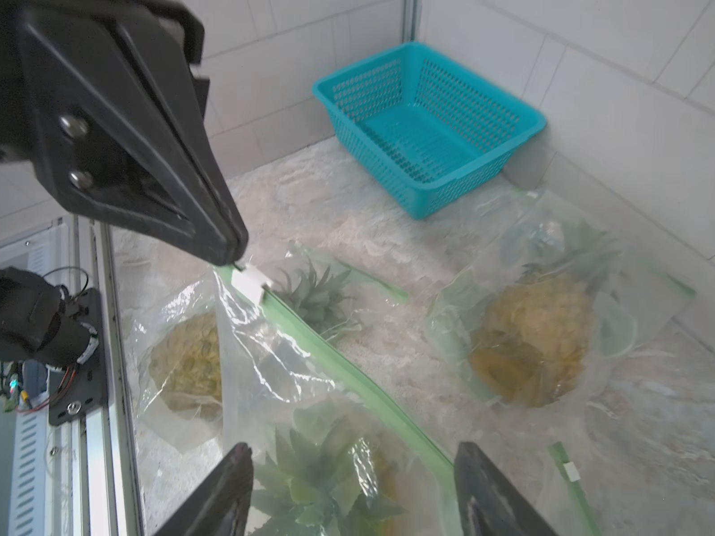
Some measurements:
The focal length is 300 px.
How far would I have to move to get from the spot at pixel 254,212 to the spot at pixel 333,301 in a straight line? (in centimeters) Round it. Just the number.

27

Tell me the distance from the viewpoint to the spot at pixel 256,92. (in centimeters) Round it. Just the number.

63

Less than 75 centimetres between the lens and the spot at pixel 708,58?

Yes.

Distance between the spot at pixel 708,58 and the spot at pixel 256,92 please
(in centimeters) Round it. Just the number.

65

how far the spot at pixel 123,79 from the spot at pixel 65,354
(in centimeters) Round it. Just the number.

48

